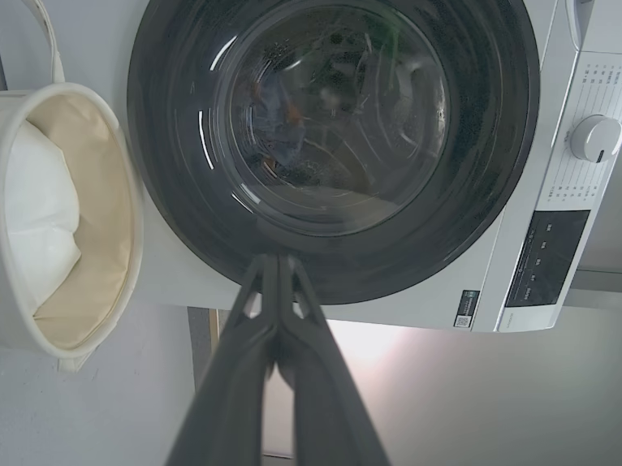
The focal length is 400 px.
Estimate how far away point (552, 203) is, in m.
0.50
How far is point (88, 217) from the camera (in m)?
0.57
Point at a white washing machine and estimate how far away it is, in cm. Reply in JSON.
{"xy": [367, 91], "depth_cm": 50.5}
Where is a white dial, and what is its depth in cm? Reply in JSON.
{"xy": [598, 131], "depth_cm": 45.1}
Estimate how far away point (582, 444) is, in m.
1.11
